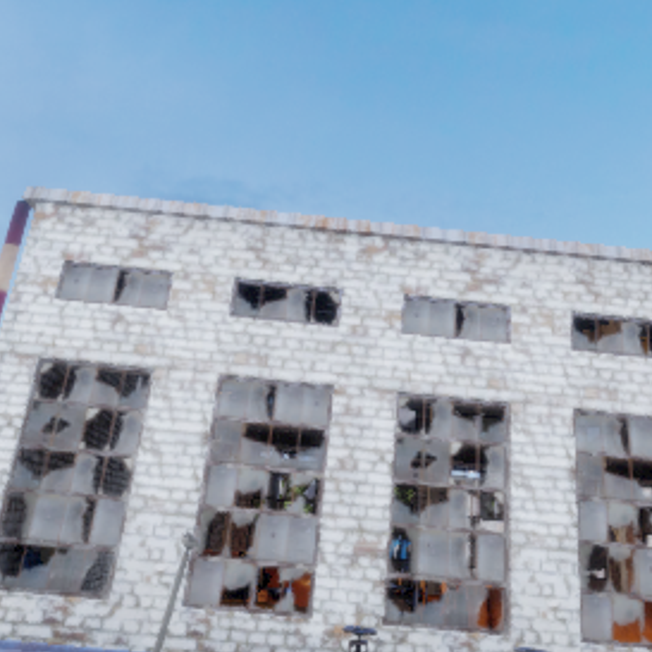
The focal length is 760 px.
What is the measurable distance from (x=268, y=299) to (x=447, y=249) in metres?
10.7

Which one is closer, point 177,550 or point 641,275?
point 177,550

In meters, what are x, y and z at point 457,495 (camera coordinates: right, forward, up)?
(10.44, 63.04, -12.68)

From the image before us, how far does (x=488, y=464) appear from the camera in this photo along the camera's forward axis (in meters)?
36.9

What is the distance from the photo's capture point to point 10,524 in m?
22.3

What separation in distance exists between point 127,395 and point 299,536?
5025 centimetres

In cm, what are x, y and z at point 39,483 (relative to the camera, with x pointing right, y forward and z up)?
(-831, 2406, -434)

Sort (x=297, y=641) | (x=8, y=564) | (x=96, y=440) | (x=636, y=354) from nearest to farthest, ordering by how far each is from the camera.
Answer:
(x=297, y=641)
(x=636, y=354)
(x=8, y=564)
(x=96, y=440)

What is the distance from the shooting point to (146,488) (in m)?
19.3

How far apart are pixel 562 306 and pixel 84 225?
13038mm

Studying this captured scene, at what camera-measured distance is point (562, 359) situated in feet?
66.2

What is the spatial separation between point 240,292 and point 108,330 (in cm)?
786

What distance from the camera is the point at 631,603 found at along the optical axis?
878 inches

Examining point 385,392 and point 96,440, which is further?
point 96,440

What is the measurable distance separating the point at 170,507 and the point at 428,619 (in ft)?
65.1

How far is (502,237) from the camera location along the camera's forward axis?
20708 mm

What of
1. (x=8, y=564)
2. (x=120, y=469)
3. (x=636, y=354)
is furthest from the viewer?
(x=120, y=469)

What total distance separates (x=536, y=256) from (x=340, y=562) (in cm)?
922

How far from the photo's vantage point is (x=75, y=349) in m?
20.0

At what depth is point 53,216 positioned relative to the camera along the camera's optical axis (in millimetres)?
20818

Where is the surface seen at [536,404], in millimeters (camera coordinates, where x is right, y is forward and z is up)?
(5373, 19907, -1865)

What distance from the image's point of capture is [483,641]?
1865cm
